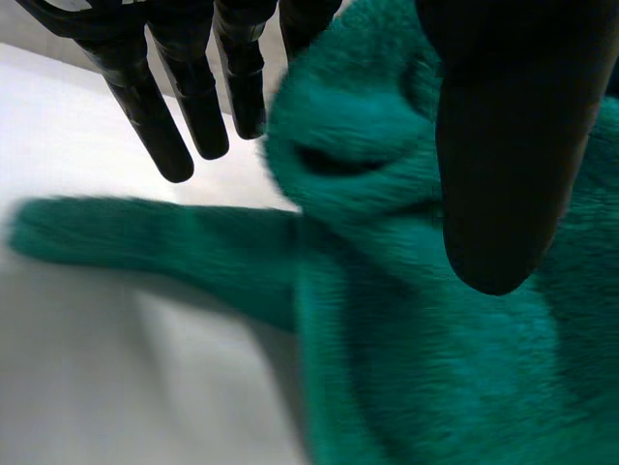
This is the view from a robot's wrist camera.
Does pixel x=24, y=62 sit beyond the 23 centimetres mark from the camera? -> yes
I need to know: is pixel x=253, y=160 over 31 centimetres from the camera? -> yes
What's the camera's distance to pixel x=51, y=77? A rough figure will do. Don't use digits. -> forty-three centimetres
What distance separates pixel x=23, y=101 from the camera? A rough figure will do. Don't use digits. -> thirty-one centimetres
Guess how far pixel x=273, y=35 is from the lens. A rough figure will do. Don't use digits. -> seventy centimetres
Say how much deeper pixel x=60, y=100 sits than pixel x=1, y=220. A rough figure will do. Don't use digits. -> sixteen centimetres
Measure the straight-line distance from pixel x=60, y=100 to pixel x=24, y=62. A rough figure will do. Don't use digits. -> sixteen centimetres
